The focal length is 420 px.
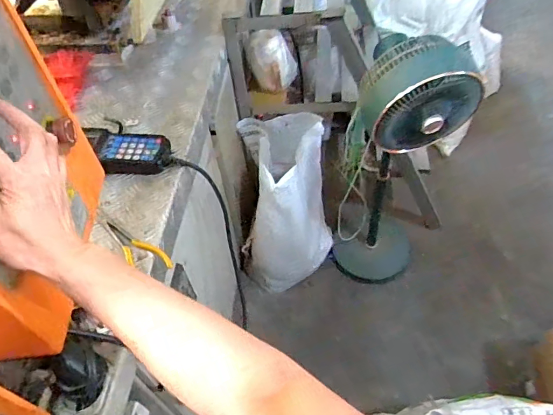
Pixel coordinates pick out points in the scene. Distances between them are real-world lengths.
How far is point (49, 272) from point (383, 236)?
4.290 ft

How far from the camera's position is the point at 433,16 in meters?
1.672

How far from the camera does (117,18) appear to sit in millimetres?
1098

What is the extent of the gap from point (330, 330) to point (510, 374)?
0.587 metres

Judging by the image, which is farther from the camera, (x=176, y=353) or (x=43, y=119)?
(x=43, y=119)

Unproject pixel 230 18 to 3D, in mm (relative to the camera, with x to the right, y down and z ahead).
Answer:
(-125, -519, 1170)

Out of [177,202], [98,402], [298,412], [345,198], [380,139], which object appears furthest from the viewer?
[345,198]

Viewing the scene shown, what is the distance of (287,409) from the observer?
0.334 m

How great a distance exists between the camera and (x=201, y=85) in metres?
1.055

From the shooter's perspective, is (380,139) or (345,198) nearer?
(380,139)

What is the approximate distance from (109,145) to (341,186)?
2.809 ft

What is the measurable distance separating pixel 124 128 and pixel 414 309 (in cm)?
107.0

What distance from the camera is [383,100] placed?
3.054 feet

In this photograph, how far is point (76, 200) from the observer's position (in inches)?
21.88

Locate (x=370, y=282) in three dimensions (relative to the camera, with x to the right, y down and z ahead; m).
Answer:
(0.342, 0.272, 1.518)

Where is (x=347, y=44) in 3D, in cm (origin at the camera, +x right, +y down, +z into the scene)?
(19.8, -45.6, 117.9)

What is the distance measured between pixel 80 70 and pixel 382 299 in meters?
1.159

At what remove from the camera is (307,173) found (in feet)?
4.382

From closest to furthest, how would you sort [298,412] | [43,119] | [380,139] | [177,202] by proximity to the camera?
[298,412] → [43,119] → [177,202] → [380,139]

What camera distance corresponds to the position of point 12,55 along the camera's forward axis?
1.533ft

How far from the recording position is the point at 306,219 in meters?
1.394

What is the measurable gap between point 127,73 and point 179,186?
1.340ft

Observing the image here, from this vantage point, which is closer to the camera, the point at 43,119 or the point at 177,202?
the point at 43,119
